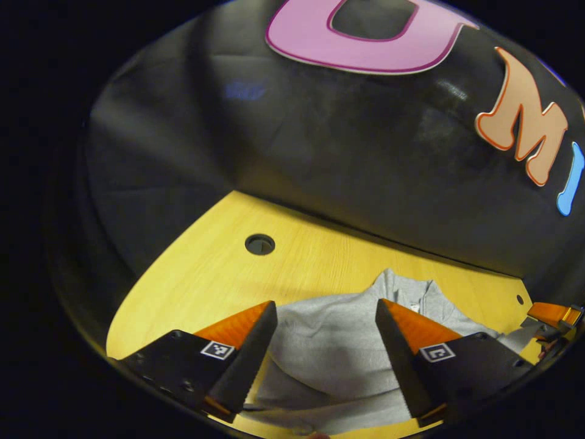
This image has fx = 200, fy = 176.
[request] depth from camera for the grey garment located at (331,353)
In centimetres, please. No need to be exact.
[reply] 19 centimetres
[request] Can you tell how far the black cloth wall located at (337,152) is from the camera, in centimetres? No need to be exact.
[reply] 26 centimetres
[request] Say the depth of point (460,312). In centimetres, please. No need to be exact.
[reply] 22 centimetres
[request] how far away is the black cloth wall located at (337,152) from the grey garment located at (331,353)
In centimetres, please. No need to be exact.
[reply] 31 centimetres
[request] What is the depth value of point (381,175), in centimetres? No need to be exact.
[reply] 26 centimetres
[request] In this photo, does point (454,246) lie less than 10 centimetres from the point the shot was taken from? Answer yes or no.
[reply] No
